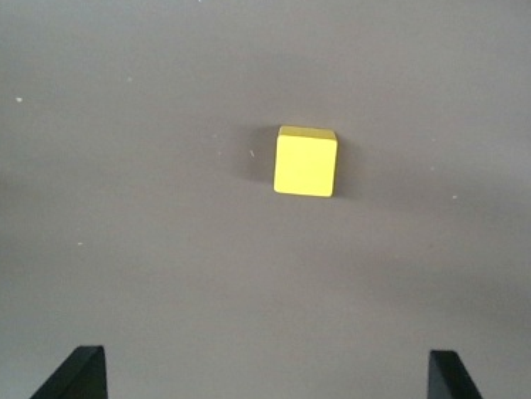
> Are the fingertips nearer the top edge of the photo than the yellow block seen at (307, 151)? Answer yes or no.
No.
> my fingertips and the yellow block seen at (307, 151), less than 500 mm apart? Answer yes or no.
Yes.
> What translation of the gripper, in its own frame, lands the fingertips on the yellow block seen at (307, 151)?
12 mm right, 36 mm up, 297 mm forward.
